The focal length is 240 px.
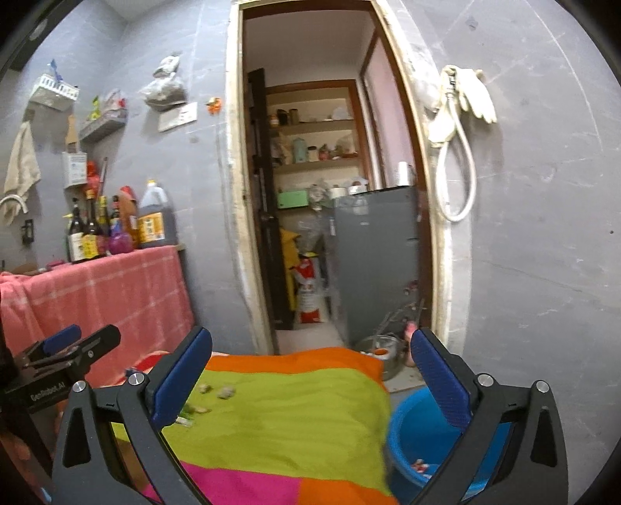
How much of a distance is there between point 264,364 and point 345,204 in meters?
0.891

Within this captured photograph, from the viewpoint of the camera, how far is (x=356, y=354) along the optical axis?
43.3cm

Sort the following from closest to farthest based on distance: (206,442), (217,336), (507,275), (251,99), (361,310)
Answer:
(206,442) < (507,275) < (217,336) < (361,310) < (251,99)

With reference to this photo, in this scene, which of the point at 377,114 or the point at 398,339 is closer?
the point at 398,339

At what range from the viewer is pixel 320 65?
68.79 inches

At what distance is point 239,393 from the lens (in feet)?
1.095

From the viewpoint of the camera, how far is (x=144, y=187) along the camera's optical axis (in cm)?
74.7

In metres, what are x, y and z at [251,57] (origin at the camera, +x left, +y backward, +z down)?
(0.507, -1.514, -1.789)

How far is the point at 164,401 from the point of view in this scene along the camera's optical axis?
0.198 ft

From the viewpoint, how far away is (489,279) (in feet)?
2.177

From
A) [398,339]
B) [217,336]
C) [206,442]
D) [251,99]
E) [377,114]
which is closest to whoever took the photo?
[206,442]

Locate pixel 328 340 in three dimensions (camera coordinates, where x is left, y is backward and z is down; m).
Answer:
(-0.132, -1.459, 0.523)

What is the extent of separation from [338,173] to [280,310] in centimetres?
128.8

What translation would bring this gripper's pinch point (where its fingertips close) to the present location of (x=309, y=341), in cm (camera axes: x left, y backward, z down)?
(-0.9, -136.1, 50.1)

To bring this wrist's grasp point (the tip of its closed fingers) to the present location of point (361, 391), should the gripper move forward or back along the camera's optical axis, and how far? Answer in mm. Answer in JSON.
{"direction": "forward", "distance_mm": 179}

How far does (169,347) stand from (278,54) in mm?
2299

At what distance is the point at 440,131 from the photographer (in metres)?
0.607

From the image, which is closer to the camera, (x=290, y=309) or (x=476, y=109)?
(x=476, y=109)

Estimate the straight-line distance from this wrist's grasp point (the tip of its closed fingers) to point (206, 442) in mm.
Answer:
259

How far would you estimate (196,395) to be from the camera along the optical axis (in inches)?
12.87

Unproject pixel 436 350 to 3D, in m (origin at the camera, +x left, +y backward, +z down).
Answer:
(-0.054, -0.084, 0.039)

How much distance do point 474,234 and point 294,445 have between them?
878 mm

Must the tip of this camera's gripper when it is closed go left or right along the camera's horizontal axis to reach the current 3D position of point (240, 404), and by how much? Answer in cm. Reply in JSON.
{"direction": "left", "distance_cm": 10.6}

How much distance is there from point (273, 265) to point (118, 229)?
1.098m

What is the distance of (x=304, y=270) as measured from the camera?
1732 mm

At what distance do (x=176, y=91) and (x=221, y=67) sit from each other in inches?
8.04

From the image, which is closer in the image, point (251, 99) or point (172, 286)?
point (172, 286)
